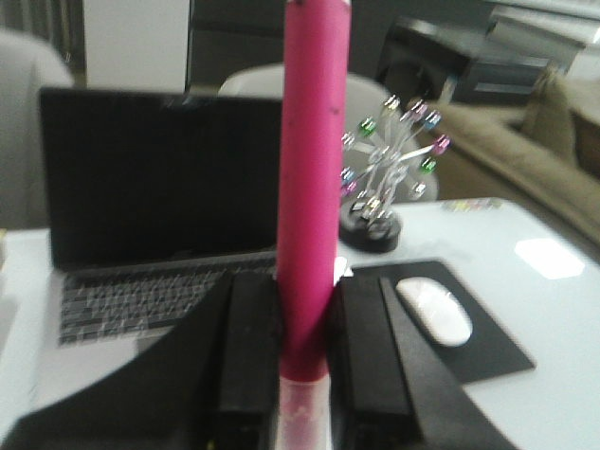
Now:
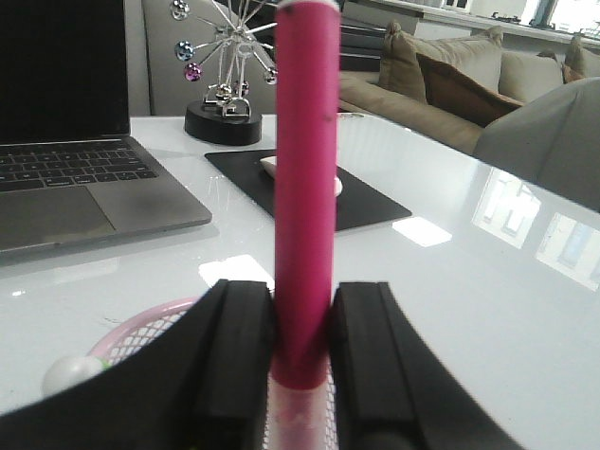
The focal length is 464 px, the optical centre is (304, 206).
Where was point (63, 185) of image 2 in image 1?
hidden
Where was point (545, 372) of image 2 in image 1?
out of view
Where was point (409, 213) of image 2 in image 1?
[535, 363]
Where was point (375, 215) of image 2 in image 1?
[500, 364]
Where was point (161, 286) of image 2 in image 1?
hidden
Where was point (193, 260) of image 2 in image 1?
hidden
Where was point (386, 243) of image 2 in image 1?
[507, 406]
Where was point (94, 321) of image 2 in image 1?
out of view
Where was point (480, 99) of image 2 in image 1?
out of view
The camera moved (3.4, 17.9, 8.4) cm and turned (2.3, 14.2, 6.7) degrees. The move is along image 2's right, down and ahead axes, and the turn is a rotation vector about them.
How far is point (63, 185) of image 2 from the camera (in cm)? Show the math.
In image 1: hidden, so can't triangulate
Depth by eye ≈ 41.7 cm
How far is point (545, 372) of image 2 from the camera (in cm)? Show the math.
In image 1: out of view, so can't triangulate
Depth by eye ≈ 32.7 cm
